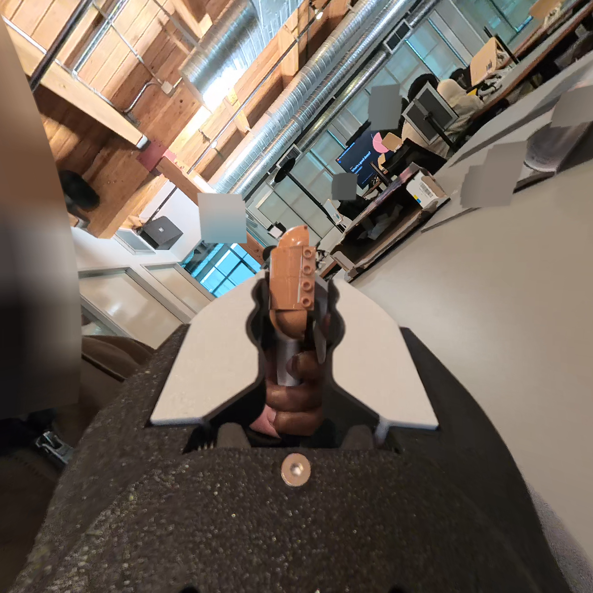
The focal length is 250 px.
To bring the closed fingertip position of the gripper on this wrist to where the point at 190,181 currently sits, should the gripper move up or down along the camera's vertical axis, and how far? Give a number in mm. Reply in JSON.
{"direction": "up", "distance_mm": 1356}

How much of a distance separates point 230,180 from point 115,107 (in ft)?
6.846

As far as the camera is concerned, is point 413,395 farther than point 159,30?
No

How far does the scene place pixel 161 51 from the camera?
2.586m

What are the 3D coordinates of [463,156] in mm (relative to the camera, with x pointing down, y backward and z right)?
(-354, -627, 421)

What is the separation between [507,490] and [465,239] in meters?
0.310

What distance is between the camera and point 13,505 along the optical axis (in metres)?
0.149

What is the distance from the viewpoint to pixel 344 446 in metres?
0.057

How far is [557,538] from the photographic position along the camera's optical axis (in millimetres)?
86

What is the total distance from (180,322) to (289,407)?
10.852 ft

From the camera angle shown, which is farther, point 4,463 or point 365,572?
point 4,463

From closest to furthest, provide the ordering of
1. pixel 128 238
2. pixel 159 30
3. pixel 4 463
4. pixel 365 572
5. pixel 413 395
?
pixel 365 572
pixel 413 395
pixel 4 463
pixel 159 30
pixel 128 238

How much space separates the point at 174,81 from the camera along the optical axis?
8.968 ft

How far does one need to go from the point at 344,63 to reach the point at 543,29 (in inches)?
111.20

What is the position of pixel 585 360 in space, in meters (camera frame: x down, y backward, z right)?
(0.030, -0.117, 0.136)

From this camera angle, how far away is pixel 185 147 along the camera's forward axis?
3914mm

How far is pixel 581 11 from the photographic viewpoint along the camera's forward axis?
5.174ft

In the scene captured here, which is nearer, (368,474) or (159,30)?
(368,474)

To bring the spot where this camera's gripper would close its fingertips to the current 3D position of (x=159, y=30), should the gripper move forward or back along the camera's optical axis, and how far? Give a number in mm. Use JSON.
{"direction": "forward", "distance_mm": 2301}

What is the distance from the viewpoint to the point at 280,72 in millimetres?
4256

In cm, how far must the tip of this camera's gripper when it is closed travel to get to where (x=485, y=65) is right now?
322.5

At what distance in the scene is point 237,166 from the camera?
14.834 feet

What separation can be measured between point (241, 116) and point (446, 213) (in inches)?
185.88

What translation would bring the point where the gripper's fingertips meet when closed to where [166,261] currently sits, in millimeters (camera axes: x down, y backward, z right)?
(-561, -3861, -2090)

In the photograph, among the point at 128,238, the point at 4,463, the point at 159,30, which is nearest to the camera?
the point at 4,463

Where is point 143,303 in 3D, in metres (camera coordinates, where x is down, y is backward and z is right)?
(0.077, -2.896, -1.785)

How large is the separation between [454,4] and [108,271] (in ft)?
25.839
